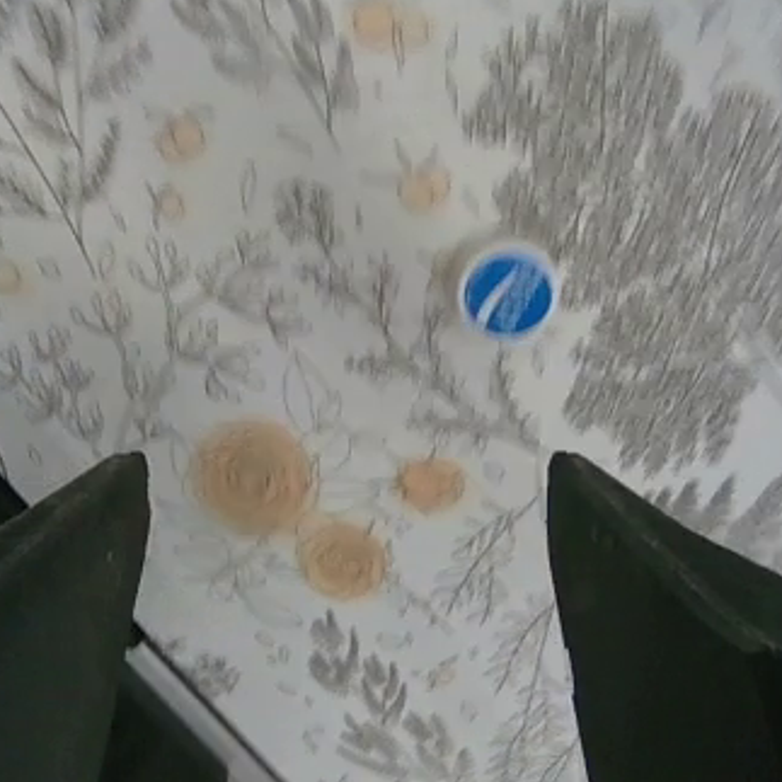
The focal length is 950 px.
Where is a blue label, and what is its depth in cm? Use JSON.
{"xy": [507, 294], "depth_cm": 26.4}
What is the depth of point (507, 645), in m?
0.319
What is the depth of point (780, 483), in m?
0.299
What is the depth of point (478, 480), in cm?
30.0
